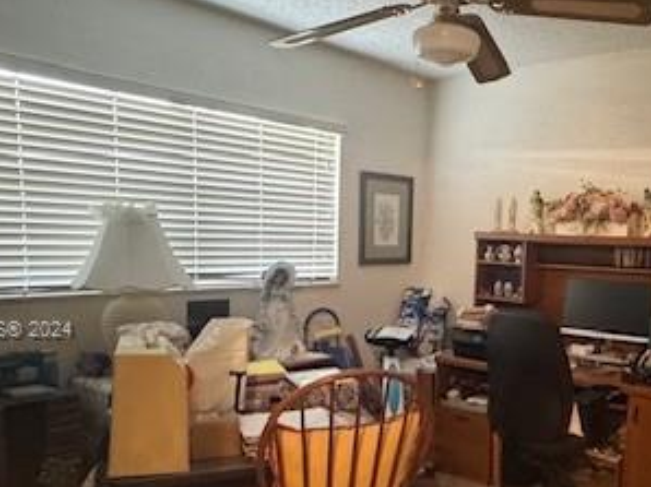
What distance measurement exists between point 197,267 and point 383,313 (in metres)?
1.26

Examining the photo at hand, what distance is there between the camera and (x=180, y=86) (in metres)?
3.21

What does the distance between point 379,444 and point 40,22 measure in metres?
2.17

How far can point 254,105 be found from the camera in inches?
136

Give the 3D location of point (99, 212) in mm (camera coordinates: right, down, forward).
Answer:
(-887, -97, 2890)

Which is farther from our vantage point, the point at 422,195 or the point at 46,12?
the point at 422,195

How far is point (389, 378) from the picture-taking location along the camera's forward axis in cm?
175

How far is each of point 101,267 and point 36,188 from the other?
20.7 inches

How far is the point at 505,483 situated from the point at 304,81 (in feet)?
8.00

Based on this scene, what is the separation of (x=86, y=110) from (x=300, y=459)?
1.95 meters

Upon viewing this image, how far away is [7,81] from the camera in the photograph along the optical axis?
282 centimetres

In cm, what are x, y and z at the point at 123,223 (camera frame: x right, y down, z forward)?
(-72, -5, 260)

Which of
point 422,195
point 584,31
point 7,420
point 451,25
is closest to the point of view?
point 451,25

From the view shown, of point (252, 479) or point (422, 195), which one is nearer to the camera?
point (252, 479)

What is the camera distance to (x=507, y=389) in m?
2.55

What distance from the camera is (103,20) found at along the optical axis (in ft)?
9.82

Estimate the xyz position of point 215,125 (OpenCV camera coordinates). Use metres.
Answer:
(-0.49, -0.55, 3.37)

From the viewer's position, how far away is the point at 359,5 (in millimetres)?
2989

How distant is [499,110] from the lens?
12.4 ft

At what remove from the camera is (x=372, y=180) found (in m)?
3.93

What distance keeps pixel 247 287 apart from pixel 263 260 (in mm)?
200

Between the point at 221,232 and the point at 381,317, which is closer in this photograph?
the point at 221,232

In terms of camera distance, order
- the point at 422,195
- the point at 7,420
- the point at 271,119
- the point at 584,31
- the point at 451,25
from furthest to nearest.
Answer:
the point at 422,195
the point at 271,119
the point at 584,31
the point at 7,420
the point at 451,25
